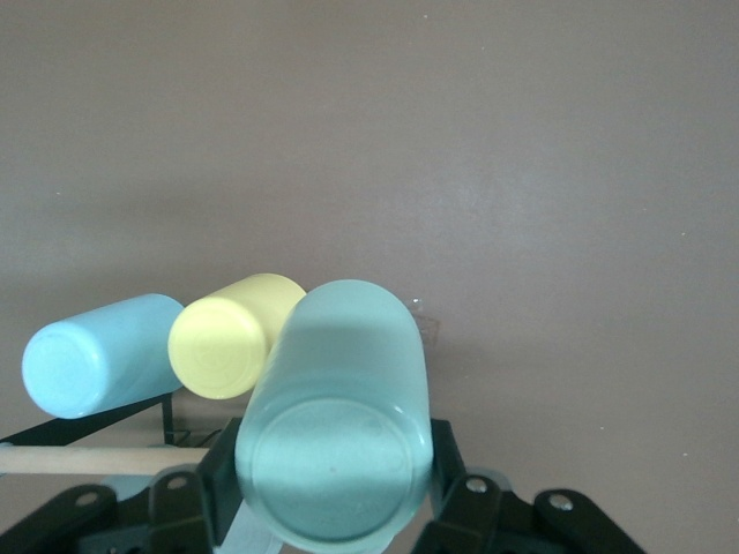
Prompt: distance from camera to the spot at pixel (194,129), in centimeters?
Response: Around 41.3 centimeters.

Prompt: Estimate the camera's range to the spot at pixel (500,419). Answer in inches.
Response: About 15.2 inches from the camera.

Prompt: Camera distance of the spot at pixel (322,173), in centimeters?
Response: About 40.1 centimeters.

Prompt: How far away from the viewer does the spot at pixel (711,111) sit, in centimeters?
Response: Somewhere near 36.6 centimeters.

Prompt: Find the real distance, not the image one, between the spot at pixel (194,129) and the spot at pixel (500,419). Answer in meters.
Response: Around 0.381 meters, point to point.

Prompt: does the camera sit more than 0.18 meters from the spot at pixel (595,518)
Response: No

